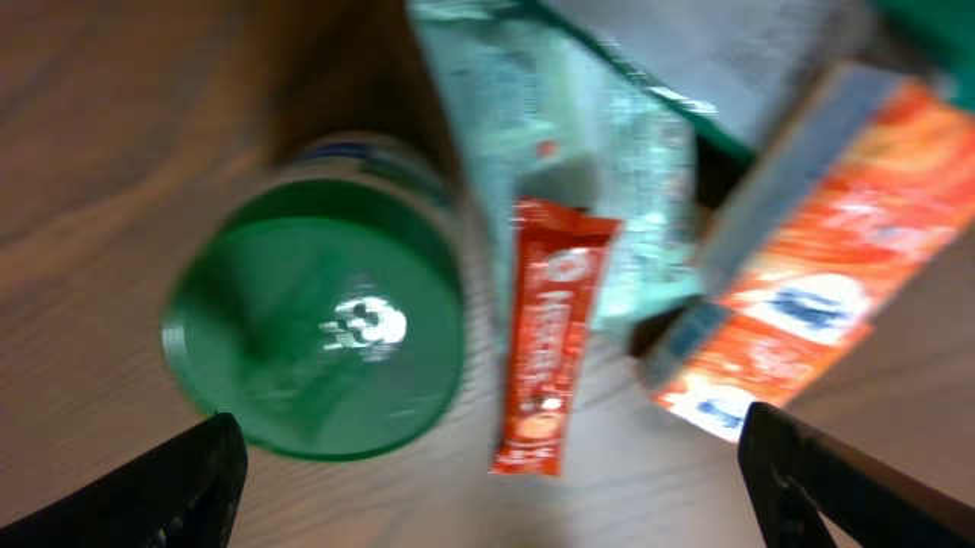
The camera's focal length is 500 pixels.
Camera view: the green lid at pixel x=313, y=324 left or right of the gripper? left
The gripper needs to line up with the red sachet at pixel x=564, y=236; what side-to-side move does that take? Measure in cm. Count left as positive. -2.5
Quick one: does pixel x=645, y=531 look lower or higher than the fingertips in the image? lower
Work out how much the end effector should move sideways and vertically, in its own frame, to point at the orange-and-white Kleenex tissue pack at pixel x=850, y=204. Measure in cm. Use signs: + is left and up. (-10.9, 2.9)
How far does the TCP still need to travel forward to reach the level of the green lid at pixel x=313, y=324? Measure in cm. 2.0
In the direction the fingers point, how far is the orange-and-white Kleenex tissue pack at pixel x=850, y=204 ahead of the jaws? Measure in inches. 2.8
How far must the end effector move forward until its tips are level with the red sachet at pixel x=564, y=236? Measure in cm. 7.5
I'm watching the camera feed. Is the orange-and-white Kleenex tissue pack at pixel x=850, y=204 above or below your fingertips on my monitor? above
